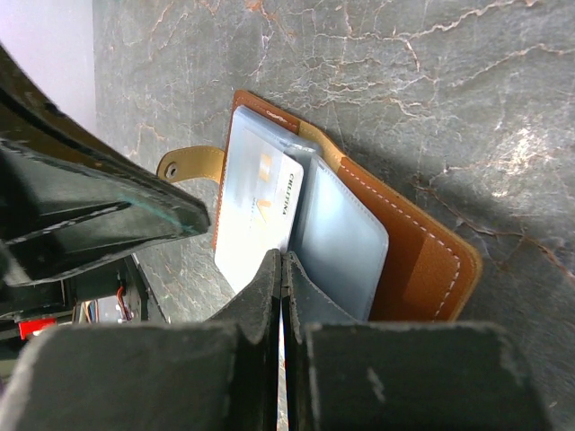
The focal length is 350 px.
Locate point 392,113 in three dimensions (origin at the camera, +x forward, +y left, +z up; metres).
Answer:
(0.117, -0.035, 0.034)

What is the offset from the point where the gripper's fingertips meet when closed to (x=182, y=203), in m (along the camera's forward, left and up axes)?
(0.010, 0.044, 0.024)

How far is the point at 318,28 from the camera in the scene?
0.460 ft

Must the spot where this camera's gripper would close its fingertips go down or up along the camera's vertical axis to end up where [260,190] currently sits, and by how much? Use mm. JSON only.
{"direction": "up", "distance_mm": 29}

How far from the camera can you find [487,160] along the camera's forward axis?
0.310 ft

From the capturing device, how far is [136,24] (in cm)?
34.2

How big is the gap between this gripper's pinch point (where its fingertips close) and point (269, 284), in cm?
4.6

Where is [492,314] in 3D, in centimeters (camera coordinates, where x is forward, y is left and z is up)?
(9.7, -5.8, -2.7)

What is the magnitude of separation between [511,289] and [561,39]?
0.061 m

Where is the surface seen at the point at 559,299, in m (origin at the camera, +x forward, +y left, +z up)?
(0.084, -0.066, -0.020)

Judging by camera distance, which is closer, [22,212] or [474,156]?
[474,156]

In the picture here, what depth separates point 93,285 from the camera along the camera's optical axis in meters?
0.443

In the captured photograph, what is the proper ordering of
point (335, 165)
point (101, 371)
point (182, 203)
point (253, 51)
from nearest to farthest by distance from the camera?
point (101, 371) → point (335, 165) → point (182, 203) → point (253, 51)

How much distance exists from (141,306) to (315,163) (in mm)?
355

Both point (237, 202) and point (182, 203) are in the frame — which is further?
point (237, 202)

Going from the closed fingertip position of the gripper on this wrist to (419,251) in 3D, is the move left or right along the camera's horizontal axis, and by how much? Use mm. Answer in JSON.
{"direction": "right", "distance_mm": 40}

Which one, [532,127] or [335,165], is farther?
[335,165]

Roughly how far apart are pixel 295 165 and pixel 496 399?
110 millimetres

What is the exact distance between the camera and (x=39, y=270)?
0.507ft

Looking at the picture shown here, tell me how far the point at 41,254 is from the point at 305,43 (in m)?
0.149

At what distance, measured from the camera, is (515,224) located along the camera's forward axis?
90 millimetres

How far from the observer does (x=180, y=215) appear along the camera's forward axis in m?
0.160

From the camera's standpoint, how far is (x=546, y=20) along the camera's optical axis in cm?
8.1

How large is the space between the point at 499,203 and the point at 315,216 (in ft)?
0.200

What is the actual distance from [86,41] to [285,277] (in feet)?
2.171

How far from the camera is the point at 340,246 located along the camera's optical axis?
0.399 ft

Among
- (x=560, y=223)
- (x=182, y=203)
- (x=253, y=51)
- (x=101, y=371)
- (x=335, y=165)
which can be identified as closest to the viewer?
(x=101, y=371)
